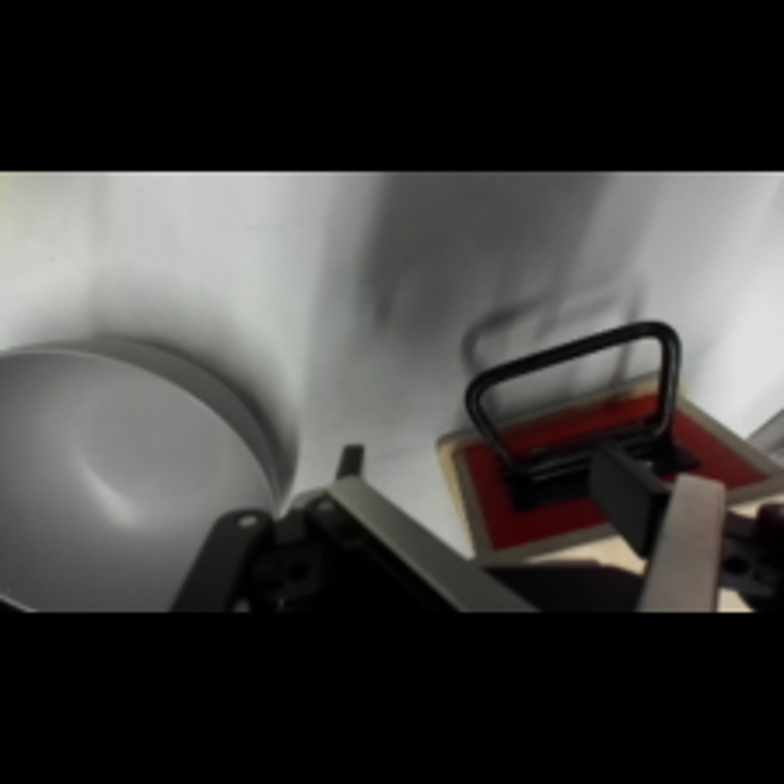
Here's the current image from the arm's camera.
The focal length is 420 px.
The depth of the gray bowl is 10.6 inches.
